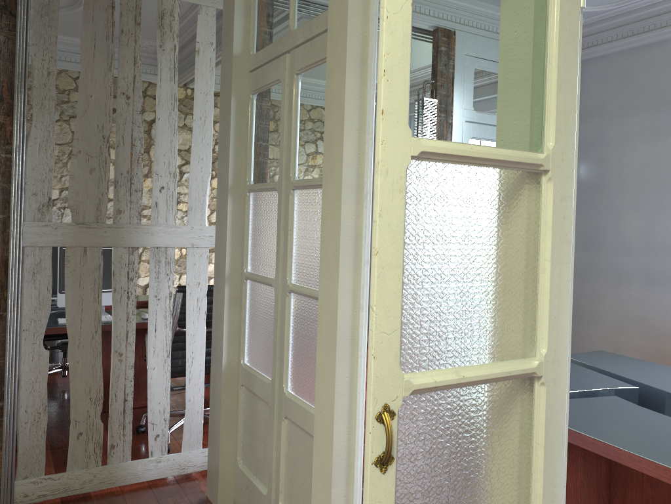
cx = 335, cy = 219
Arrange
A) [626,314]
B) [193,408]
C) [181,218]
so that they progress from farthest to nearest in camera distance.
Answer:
[181,218] → [626,314] → [193,408]

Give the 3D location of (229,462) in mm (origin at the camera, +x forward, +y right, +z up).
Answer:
(2895, -531, -1210)

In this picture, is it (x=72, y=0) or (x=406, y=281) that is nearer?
(x=406, y=281)

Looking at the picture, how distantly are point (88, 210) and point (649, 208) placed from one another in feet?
12.0

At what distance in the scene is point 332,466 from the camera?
191 cm

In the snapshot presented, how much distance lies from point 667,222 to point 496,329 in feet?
11.3

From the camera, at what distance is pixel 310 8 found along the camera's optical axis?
2.35 m

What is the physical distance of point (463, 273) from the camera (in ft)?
3.69

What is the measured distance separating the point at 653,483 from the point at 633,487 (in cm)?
12

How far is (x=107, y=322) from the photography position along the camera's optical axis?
149 inches

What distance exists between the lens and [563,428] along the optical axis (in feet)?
4.11

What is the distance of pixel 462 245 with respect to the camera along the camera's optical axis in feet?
3.67

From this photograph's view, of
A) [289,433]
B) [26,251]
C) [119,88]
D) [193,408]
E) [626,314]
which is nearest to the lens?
[289,433]

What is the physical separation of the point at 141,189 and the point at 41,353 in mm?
945

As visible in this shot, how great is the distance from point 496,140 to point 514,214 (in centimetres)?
16

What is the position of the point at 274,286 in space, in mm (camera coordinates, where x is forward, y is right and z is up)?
(2555, -270, -294)

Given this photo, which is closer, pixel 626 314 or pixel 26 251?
pixel 26 251

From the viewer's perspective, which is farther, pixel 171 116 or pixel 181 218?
pixel 181 218

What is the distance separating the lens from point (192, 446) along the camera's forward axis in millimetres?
3238

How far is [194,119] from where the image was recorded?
3210 millimetres

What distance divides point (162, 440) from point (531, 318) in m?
2.56

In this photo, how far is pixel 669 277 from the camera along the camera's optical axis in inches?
156

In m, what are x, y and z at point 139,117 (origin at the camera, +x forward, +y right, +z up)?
(3.06, -1.04, 0.54)
